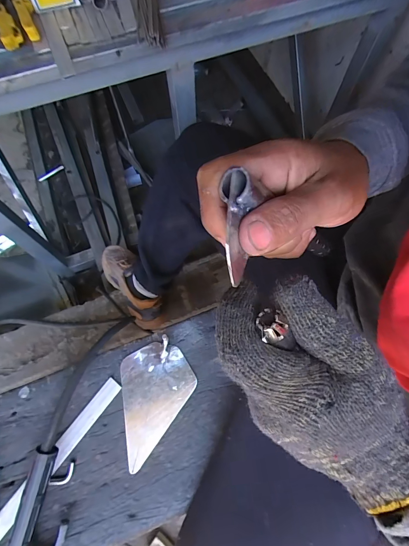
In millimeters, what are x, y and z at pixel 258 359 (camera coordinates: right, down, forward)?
(28, 45, 156)

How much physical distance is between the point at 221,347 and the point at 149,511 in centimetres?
39.6

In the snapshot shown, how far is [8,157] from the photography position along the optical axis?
1.43m

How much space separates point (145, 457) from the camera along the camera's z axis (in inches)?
17.44

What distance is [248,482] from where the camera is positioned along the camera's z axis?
379mm

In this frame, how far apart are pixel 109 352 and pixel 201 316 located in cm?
16.4

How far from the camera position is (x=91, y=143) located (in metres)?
1.23

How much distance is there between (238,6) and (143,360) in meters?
0.66

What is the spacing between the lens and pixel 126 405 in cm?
46.1

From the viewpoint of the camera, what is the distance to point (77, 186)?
3.688 feet

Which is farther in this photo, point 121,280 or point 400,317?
point 121,280

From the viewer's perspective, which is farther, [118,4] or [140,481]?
[118,4]

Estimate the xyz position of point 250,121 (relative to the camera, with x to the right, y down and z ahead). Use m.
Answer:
(0.264, -0.863, 1.609)

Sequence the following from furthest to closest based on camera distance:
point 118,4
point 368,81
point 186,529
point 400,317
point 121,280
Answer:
point 368,81 → point 121,280 → point 118,4 → point 186,529 → point 400,317

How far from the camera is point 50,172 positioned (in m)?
1.17

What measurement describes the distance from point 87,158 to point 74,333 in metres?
0.80

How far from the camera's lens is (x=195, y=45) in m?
0.52

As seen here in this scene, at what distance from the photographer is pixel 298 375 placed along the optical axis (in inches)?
6.30

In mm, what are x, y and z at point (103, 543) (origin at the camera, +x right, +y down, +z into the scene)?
(-136, 361, 415)

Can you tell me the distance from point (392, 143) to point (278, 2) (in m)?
0.51

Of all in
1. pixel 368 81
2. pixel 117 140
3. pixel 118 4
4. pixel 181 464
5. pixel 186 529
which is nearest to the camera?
pixel 186 529

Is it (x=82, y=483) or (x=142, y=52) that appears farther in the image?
(x=142, y=52)

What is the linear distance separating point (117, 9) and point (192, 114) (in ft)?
0.77
